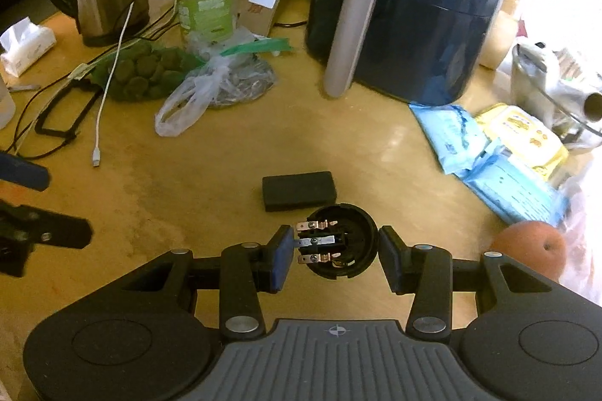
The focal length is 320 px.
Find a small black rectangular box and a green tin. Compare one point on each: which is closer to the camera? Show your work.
Small black rectangular box: pixel (298, 190), depth: about 29.6 cm
Green tin: pixel (207, 10), depth: about 40.2 cm
Compare the depths: 29.6 < 40.2
Closer to the camera: small black rectangular box
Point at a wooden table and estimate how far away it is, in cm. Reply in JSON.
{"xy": [192, 193], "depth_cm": 29.4}
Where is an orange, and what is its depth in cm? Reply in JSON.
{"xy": [530, 252], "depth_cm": 23.3}
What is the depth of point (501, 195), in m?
0.311
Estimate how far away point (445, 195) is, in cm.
33.9
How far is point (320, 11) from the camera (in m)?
0.411
